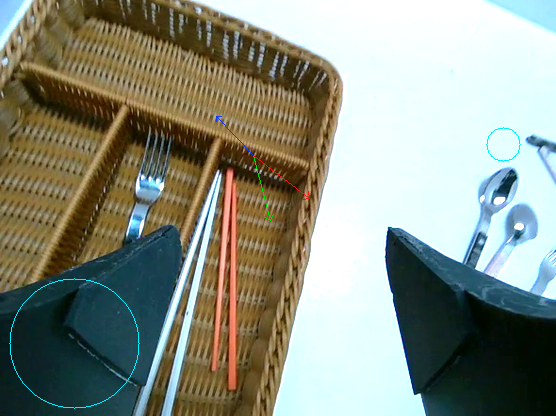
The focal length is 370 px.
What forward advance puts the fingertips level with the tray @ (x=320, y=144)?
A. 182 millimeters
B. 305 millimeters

A.

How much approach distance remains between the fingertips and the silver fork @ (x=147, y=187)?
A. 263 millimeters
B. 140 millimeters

B.

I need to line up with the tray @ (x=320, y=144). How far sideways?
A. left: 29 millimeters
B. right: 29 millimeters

B.

